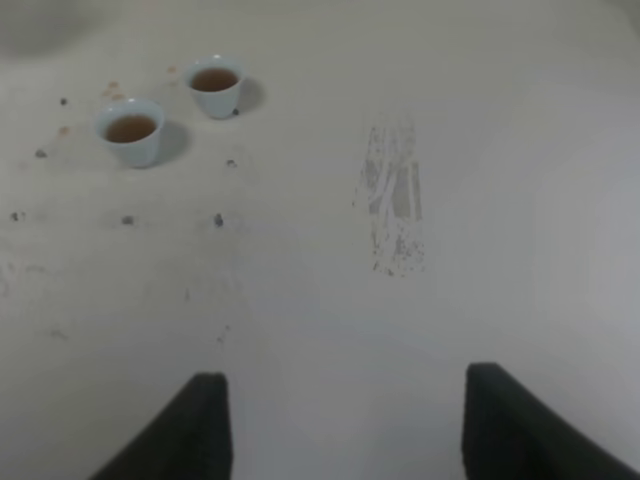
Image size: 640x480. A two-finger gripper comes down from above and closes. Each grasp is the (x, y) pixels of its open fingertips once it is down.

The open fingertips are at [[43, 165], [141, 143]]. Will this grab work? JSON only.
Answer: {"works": false, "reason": "slips"}

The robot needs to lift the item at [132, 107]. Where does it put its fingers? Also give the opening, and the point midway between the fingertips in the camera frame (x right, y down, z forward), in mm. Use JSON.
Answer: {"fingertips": [[89, 160], [183, 136]], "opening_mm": 79, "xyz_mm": [-151, -80, 506]}

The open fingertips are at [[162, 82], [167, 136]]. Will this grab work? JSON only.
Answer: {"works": false, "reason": "misses"}

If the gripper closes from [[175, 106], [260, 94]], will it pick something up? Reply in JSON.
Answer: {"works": true}

